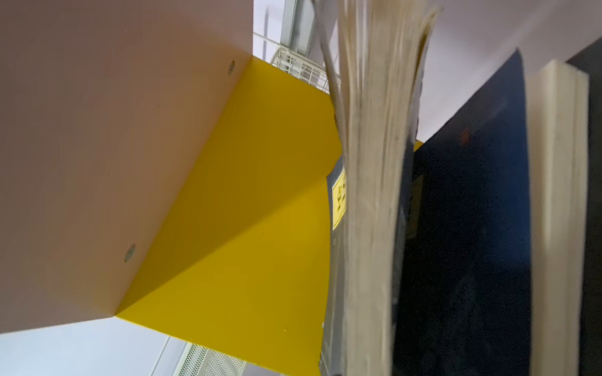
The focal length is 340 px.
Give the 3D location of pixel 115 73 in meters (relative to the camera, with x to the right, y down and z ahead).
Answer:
(-0.061, -0.036, 0.131)

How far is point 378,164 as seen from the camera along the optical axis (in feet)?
0.297

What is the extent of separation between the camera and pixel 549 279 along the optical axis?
0.078 metres

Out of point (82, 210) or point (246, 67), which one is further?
point (246, 67)

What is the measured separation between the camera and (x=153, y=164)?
0.194 metres

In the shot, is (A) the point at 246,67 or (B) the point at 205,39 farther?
(A) the point at 246,67

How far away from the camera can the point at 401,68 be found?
0.312 ft

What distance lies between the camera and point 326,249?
0.848 feet

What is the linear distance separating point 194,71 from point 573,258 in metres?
0.185

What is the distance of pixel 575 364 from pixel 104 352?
717 mm

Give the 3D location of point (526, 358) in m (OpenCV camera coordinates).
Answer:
(0.055, 0.039, 0.074)

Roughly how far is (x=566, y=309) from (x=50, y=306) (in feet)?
0.598

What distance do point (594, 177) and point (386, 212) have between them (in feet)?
0.200

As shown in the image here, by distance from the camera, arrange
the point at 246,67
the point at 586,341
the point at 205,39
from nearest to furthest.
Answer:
1. the point at 586,341
2. the point at 205,39
3. the point at 246,67

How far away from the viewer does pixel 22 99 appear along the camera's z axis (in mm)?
100

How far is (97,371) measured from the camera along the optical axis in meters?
0.630

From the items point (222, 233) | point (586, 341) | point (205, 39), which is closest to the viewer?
point (586, 341)

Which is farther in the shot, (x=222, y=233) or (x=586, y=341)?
(x=222, y=233)

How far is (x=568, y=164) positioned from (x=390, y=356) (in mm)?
71

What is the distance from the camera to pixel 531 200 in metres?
0.082

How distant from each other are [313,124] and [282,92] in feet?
0.112

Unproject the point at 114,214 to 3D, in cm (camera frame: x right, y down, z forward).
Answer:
(-8.2, 1.2, 17.5)

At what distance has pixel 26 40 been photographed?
0.309 ft
